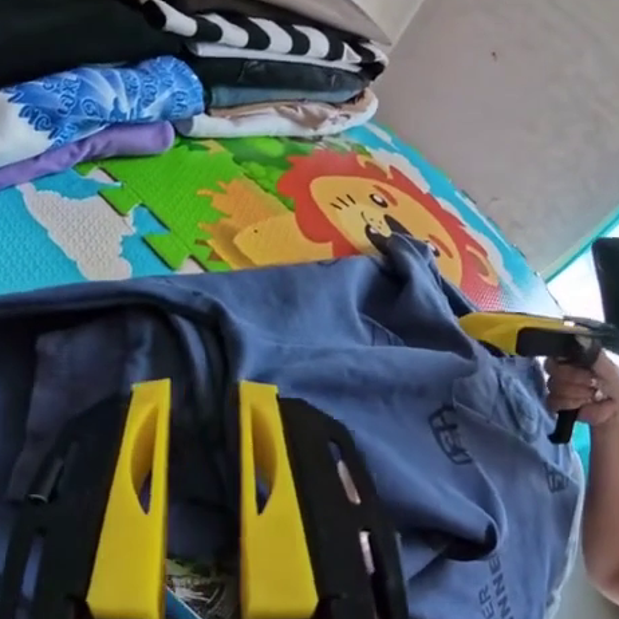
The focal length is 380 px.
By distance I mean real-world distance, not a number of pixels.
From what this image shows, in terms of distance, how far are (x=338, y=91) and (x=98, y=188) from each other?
0.52 meters

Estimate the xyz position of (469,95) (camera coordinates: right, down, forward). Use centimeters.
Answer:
(82.7, -105.3, 168.9)

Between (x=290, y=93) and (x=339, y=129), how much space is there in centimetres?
20.8

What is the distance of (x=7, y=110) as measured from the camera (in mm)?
267

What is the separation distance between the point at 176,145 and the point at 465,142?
1.72m

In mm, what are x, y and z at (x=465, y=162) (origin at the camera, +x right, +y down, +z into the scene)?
(812, -750, 1837)

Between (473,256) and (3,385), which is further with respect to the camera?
(473,256)

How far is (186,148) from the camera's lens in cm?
53.3

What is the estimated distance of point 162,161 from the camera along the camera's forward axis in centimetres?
48.6

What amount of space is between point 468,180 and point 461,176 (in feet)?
0.13

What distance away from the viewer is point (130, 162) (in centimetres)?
45.3

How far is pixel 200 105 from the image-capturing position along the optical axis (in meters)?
0.45

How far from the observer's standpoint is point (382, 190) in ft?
2.42

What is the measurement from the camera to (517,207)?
5.812 feet

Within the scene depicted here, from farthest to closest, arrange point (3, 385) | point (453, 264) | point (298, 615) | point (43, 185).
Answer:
point (453, 264)
point (43, 185)
point (3, 385)
point (298, 615)

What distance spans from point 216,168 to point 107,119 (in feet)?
0.63

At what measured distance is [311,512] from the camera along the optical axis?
0.242ft

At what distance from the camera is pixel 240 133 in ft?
2.00

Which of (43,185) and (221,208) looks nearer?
(43,185)

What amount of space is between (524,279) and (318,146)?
574 mm

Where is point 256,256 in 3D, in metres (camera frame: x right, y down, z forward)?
(-0.061, -0.064, 0.447)

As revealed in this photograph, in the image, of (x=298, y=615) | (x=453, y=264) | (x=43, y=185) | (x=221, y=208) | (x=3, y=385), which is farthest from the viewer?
(x=453, y=264)
